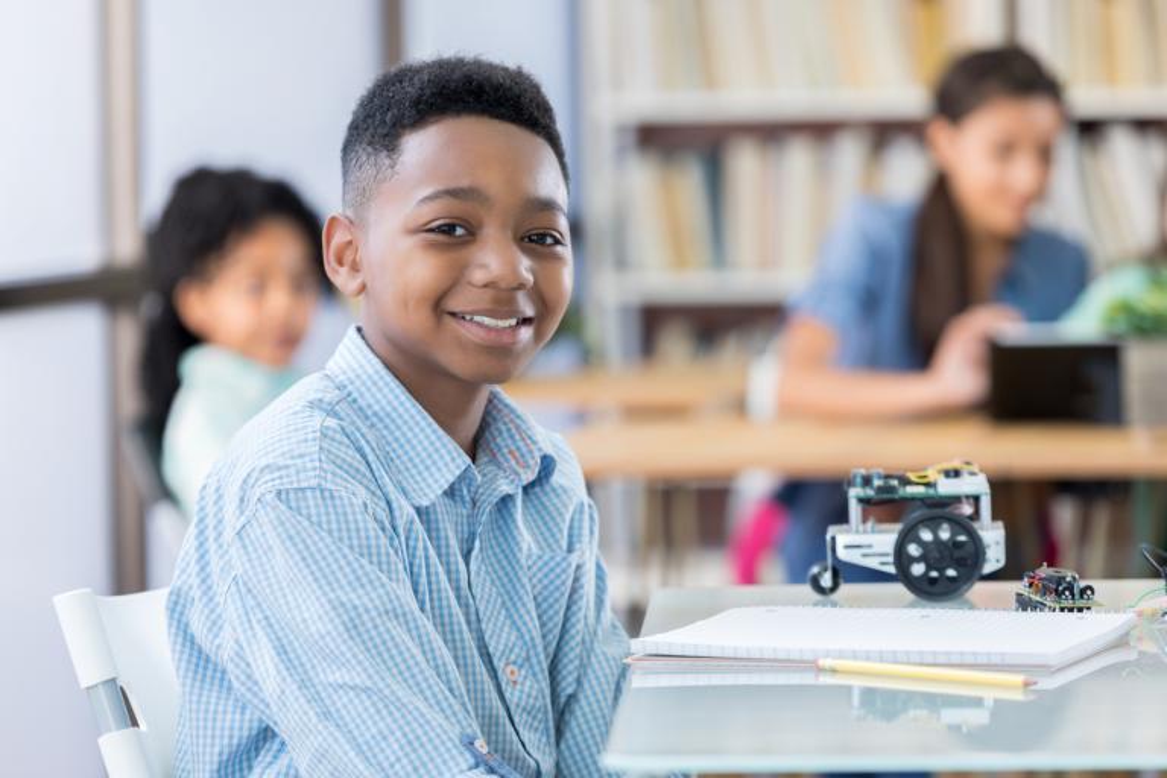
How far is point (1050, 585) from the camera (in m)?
2.062
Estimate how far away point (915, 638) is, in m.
1.918
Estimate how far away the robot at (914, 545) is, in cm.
211.2
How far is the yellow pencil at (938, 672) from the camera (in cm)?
184.0
